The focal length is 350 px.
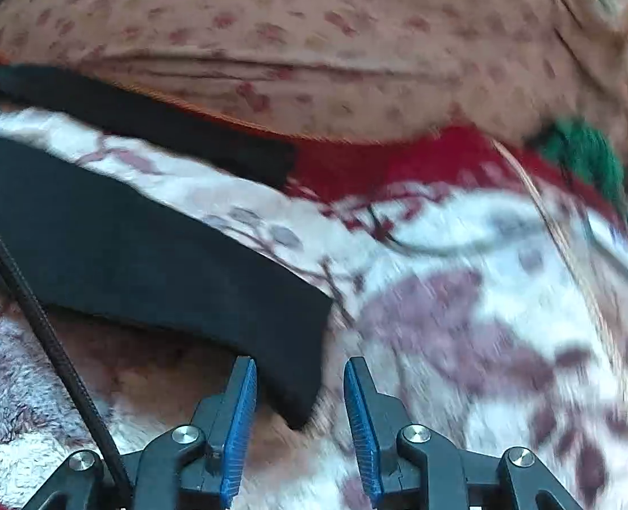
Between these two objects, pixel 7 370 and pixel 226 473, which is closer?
pixel 226 473

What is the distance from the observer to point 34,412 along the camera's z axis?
0.110 m

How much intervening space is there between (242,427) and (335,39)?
0.437m

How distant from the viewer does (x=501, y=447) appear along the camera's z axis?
0.125 m

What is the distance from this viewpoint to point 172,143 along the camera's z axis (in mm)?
304

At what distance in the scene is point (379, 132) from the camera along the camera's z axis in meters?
0.402

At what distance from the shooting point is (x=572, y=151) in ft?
1.219

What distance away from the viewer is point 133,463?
0.062m

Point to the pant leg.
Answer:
(157, 267)

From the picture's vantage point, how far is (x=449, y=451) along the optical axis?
6.8cm

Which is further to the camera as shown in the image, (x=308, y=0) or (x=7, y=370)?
(x=308, y=0)

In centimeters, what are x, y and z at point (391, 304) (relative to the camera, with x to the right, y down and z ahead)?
(5.2, 3.3, 22.8)

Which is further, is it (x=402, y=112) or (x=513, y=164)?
(x=402, y=112)

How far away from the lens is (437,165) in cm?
32.5

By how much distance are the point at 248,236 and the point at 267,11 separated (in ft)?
1.063

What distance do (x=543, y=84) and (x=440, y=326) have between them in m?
0.433

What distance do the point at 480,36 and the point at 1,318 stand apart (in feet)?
1.919

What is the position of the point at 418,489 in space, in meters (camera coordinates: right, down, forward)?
(0.024, 0.050, 0.061)
